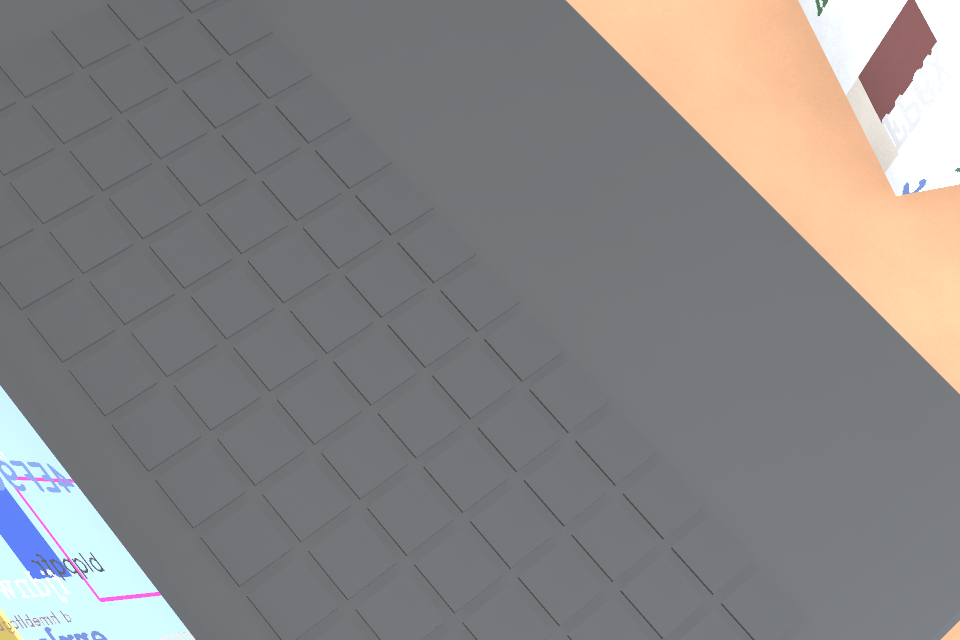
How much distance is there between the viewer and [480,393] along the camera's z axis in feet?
1.302

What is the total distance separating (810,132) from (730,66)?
0.034 m

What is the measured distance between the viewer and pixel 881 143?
0.472 m

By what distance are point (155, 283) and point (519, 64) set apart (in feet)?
0.443

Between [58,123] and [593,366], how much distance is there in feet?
0.542

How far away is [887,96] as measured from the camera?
1.524ft

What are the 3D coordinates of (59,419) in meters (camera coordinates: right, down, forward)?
(-0.107, 0.025, 0.373)

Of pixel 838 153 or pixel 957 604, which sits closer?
pixel 957 604

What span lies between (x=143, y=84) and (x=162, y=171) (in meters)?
0.030

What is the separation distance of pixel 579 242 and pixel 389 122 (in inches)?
2.63

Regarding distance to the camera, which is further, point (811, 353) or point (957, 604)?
point (811, 353)

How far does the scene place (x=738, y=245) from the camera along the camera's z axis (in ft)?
1.431

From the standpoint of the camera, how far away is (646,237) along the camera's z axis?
43.2cm

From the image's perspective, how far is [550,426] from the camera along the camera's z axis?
0.397 m

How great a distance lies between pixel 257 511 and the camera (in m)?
0.370

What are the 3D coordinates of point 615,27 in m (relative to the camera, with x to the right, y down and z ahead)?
(0.045, -0.096, 0.484)

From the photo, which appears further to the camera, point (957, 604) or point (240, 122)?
point (240, 122)

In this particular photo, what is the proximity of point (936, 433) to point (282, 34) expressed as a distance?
0.738 ft

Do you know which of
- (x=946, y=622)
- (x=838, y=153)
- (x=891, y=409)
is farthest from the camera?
(x=838, y=153)

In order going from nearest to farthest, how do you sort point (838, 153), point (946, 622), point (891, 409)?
point (946, 622) < point (891, 409) < point (838, 153)

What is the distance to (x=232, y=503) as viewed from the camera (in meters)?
0.371

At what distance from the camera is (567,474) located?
39.0 cm

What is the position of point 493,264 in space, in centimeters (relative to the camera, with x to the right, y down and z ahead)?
(0.4, -1.6, 41.8)
